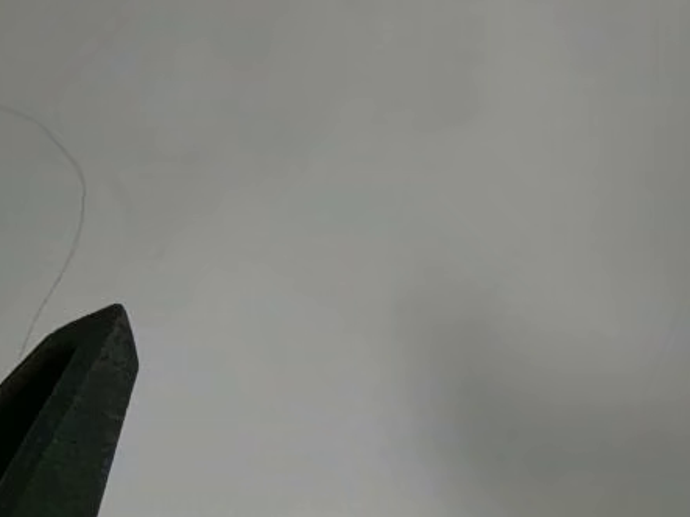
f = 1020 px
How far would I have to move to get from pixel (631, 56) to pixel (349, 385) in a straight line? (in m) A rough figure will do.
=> 0.11 m
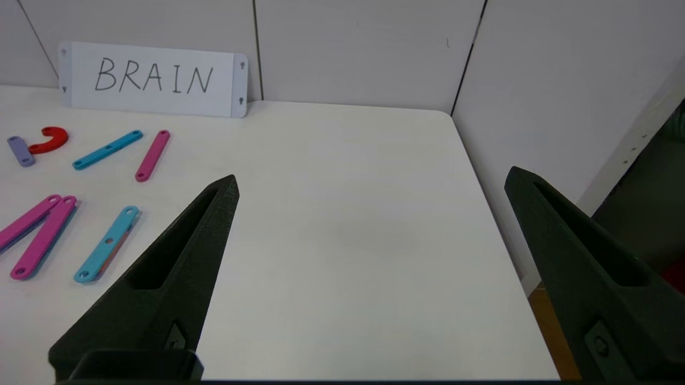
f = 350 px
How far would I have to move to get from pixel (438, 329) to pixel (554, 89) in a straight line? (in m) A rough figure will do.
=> 0.31 m
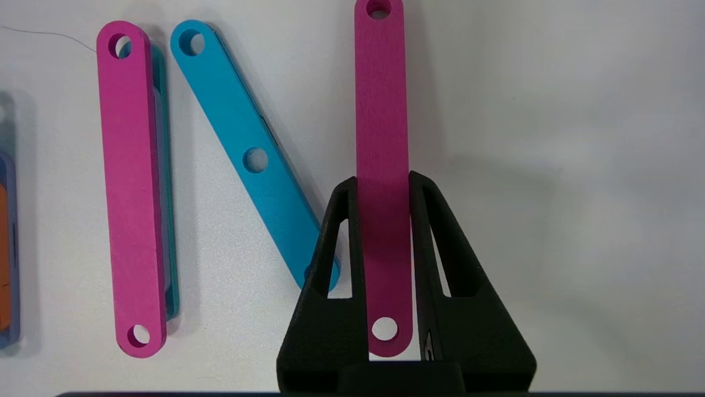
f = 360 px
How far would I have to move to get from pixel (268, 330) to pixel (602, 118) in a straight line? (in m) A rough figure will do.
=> 0.15 m
